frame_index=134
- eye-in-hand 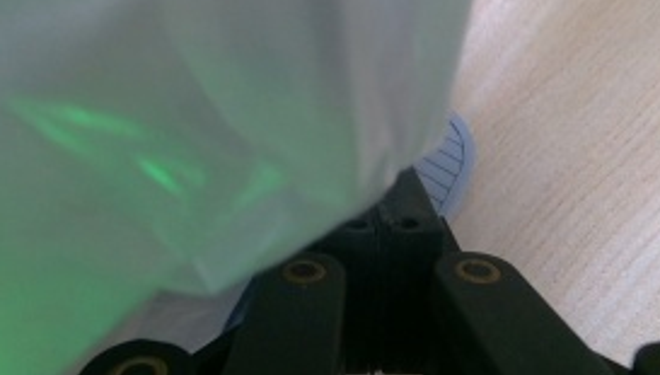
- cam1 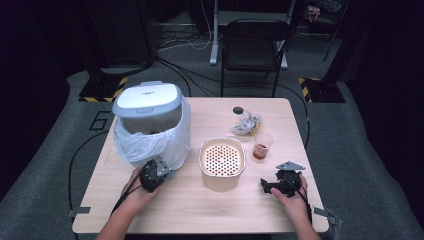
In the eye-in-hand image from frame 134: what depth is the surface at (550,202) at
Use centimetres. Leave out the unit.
12.1
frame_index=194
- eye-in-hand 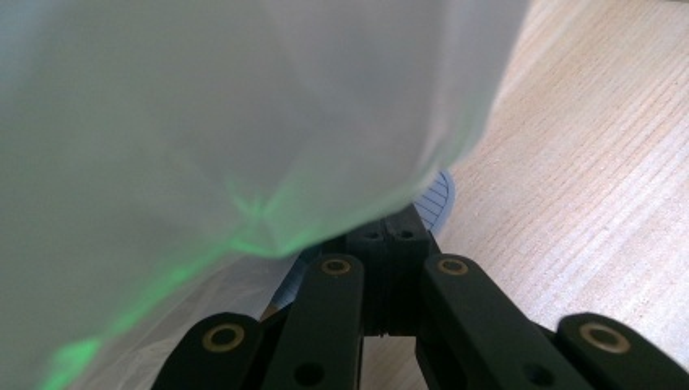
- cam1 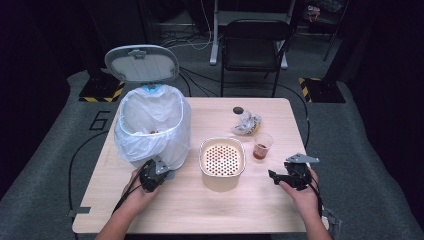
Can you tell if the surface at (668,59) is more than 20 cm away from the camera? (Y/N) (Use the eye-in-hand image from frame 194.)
N
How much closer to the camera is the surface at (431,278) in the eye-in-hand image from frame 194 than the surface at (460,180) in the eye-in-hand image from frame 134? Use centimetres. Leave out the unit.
5.9
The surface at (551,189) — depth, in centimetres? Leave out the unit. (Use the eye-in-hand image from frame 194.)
11.4
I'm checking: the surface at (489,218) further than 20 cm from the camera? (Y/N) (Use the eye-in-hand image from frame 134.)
N
